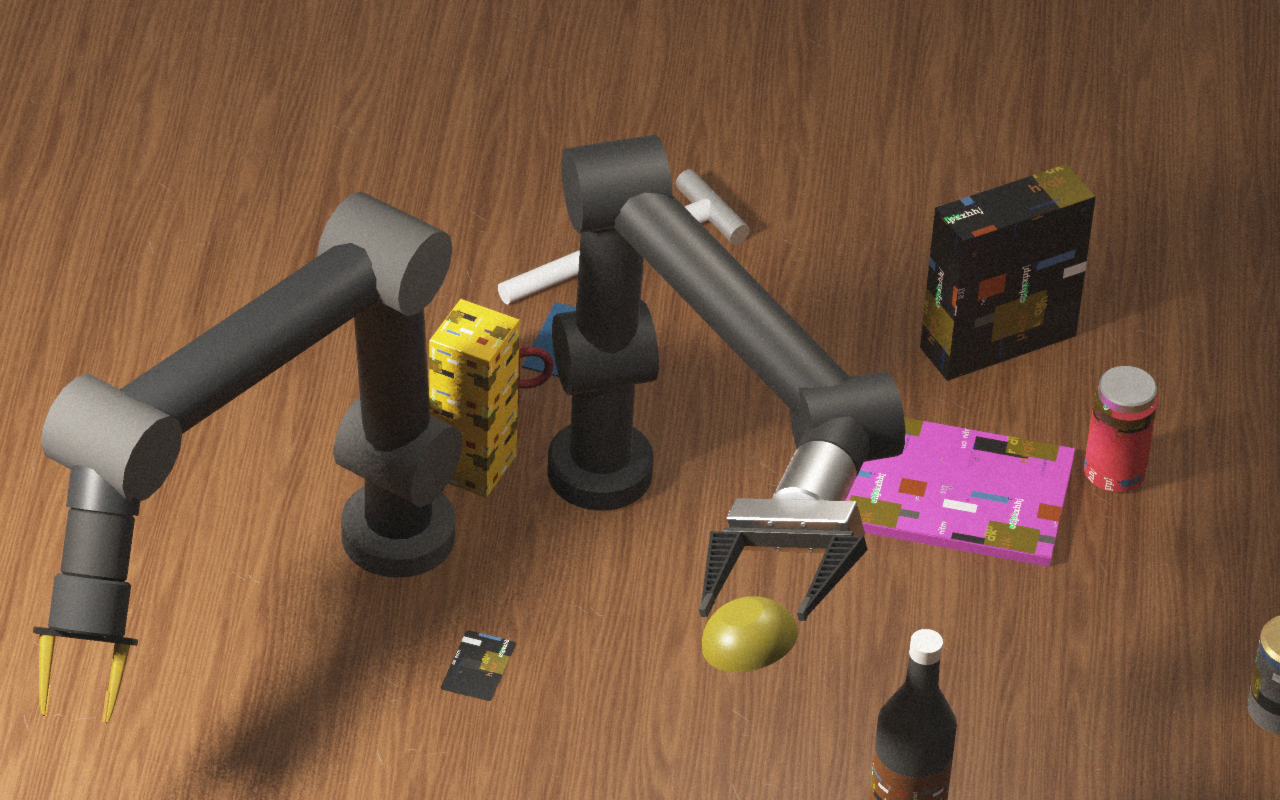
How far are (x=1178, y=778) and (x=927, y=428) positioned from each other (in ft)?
1.744

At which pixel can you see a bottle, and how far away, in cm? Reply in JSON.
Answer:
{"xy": [915, 731], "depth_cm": 429.3}

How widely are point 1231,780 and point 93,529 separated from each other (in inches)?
46.11

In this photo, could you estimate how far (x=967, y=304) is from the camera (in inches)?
191.59

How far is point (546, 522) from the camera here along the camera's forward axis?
187.45 inches

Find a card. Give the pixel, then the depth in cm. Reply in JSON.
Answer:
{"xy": [478, 665], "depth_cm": 461.1}

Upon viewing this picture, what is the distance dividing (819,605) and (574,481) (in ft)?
0.962

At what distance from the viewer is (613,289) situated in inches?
179.97

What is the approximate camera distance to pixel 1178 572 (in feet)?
15.556

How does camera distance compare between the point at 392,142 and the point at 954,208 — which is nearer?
the point at 954,208

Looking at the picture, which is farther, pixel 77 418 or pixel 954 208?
pixel 954 208

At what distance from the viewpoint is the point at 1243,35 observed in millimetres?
5383

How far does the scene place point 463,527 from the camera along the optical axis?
15.590 ft

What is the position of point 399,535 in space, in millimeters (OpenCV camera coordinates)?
(-249, 140, 4684)

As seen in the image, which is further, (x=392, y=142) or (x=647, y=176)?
(x=392, y=142)

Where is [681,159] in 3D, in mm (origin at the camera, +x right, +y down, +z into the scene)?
(48, -276, 5186)

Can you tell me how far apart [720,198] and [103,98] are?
0.731m

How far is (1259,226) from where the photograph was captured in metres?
5.138

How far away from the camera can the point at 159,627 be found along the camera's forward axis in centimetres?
463.4
